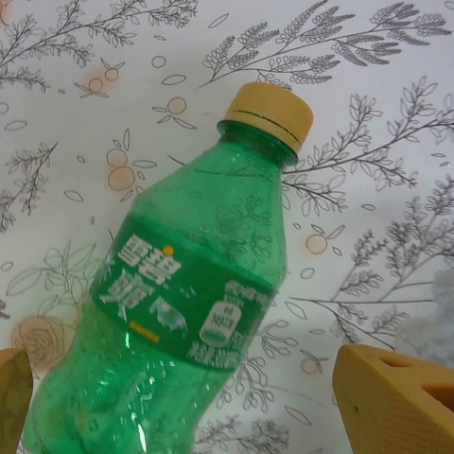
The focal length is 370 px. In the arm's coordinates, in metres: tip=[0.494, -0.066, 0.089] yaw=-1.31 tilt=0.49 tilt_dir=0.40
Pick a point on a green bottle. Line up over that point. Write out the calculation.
Green bottle: pixel (179, 303)
Spot straight below the gripper: (186, 347)
Offset right in the picture ≈ -0.001 m
Offset up in the picture ≈ 0.014 m
Picture right, in the arm's axes = (cos(yaw), sin(yaw)) = (cos(-1.31), sin(-1.31)) = (0.258, -0.966)
Picture up, in the arm's axes = (-sin(yaw), cos(yaw)) = (0.966, 0.258)
Move = offset right × picture right + offset up × picture up = -0.001 × (0.258, -0.966) + 0.014 × (0.966, 0.258) = (0.013, 0.005) m
Target = tip + move = (0.494, -0.066) + (0.013, 0.005) = (0.507, -0.061) m
Length of the move = √(0.013² + 0.005²) = 0.014 m
Lined up already (within 0.02 m)? 0.014 < 0.02, so yes
